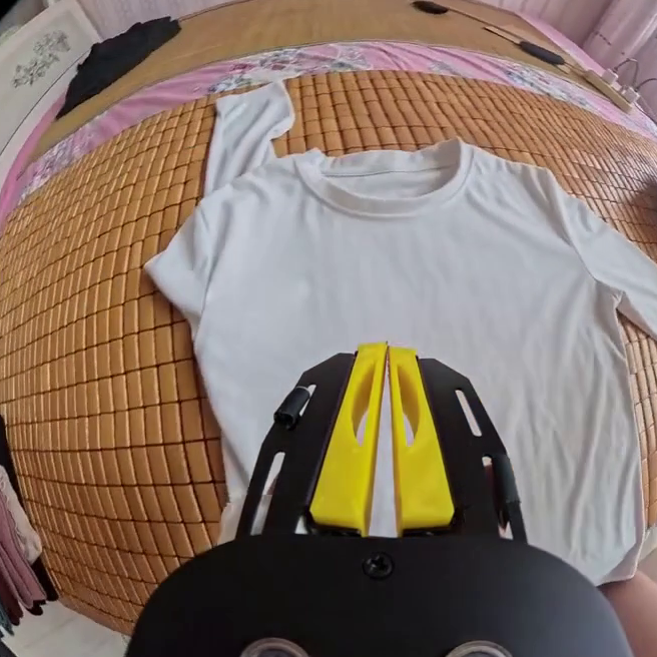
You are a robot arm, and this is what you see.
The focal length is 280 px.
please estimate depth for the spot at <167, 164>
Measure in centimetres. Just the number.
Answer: 37.3
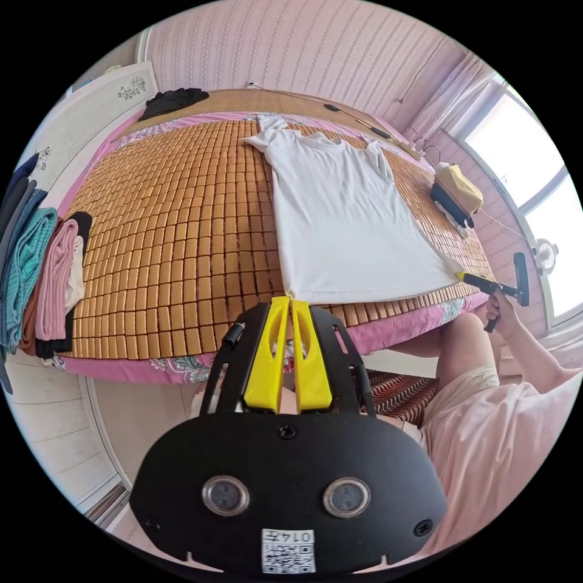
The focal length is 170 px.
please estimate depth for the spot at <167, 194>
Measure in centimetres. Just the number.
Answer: 30.6
